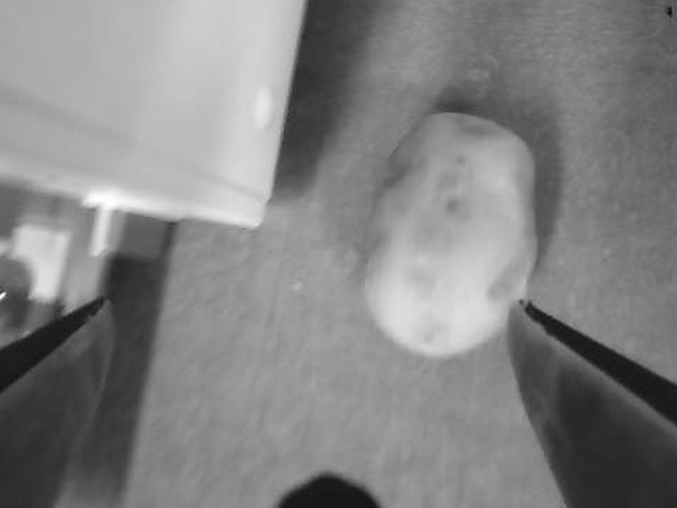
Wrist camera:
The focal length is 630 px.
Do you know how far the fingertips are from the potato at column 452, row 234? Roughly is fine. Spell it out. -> ten centimetres
